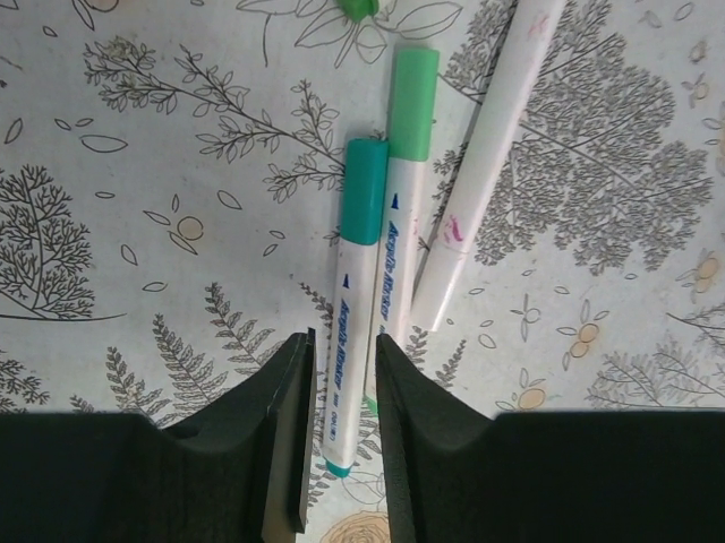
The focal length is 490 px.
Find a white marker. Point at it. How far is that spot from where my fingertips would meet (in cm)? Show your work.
Where the fingertips would meet: pixel (342, 338), depth ~ 14.9 cm
White marker: pixel (479, 170), depth ~ 15.2 cm
Forward = object depth - fingertip depth = 15.2 - 14.9 = 0.3 cm
Right of the fingertips ~ 4.3 cm
Down from the fingertips ~ -5.2 cm
Distance = sqrt(forward**2 + right**2 + down**2) = sqrt(0.3**2 + 4.3**2 + (-5.2)**2) = 6.8 cm
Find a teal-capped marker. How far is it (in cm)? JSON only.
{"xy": [357, 283], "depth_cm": 15.7}
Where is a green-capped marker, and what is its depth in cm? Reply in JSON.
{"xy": [410, 170], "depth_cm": 14.4}
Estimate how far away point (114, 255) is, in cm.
14.1
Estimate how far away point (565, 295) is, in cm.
19.3
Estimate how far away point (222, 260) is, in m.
0.150
